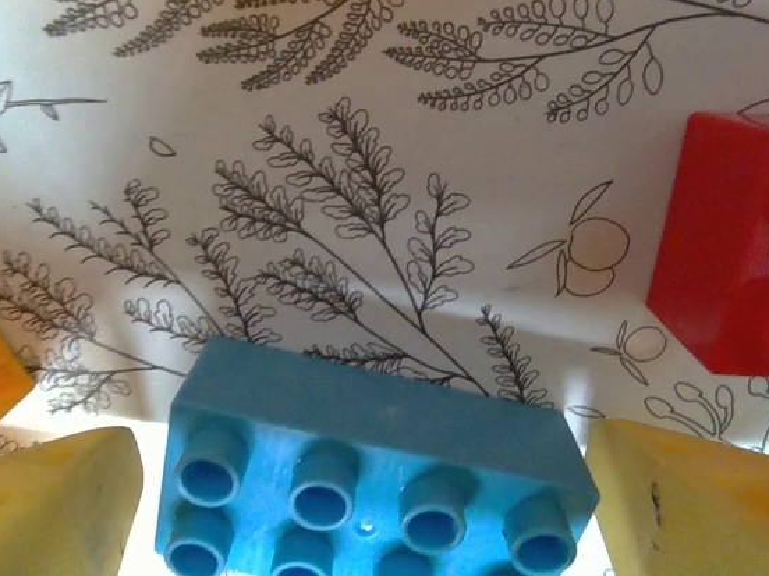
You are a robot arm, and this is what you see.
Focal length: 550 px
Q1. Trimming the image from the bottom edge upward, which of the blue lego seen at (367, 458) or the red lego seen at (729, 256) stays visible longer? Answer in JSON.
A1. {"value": "the red lego"}

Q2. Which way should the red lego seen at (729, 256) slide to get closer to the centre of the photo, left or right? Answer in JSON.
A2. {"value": "left"}

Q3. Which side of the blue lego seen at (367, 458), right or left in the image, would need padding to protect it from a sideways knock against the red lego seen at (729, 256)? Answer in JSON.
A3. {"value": "right"}

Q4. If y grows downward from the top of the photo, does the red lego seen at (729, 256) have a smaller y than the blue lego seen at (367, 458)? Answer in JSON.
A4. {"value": "yes"}

